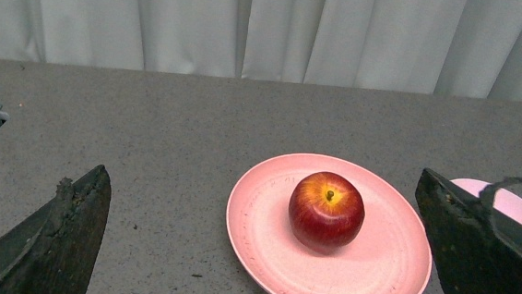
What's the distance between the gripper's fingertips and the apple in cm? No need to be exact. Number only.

30

